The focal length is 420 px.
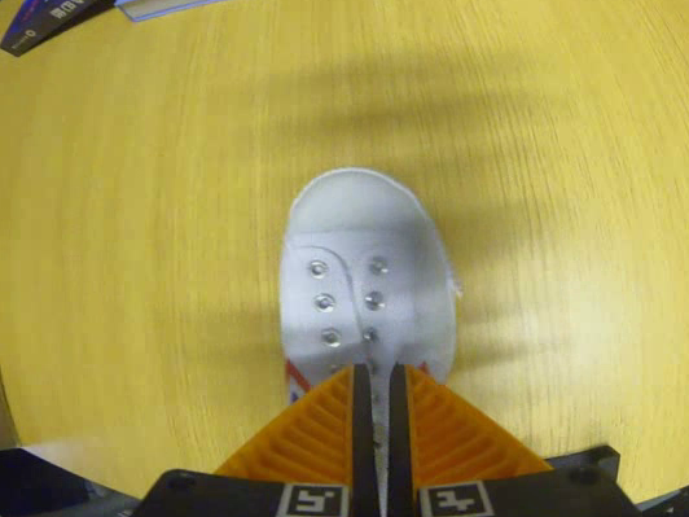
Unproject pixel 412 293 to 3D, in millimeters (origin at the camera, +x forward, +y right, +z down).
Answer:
(195, 31, 19)

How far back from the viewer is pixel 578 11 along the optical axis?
221 mm

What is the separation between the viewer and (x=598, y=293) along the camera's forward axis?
20.5cm

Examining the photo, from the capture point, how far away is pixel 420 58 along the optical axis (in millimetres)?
246

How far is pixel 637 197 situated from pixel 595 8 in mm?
170

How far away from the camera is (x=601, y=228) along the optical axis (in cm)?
20.8

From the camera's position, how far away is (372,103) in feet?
0.820

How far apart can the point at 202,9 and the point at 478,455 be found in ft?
1.319

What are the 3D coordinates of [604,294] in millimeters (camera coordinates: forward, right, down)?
(204, 142, 28)

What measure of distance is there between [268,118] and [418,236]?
14.4 cm

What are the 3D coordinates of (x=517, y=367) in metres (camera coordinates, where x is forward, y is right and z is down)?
(0.213, 0.092, 0.071)

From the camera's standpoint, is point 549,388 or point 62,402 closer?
point 549,388

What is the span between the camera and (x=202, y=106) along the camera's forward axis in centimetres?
28.1

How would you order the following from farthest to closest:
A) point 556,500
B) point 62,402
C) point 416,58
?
point 62,402 → point 416,58 → point 556,500

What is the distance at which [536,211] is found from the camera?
21.8cm

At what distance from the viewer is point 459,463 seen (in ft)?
0.295

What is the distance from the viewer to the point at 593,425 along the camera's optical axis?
19.6 cm

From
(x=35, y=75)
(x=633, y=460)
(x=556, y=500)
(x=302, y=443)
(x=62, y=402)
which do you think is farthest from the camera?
(x=35, y=75)

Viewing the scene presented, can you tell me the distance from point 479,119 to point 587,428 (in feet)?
0.725

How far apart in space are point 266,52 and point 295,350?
0.237m

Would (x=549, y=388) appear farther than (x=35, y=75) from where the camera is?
No

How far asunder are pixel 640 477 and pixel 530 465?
197 mm

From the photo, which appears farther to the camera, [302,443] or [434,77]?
[434,77]
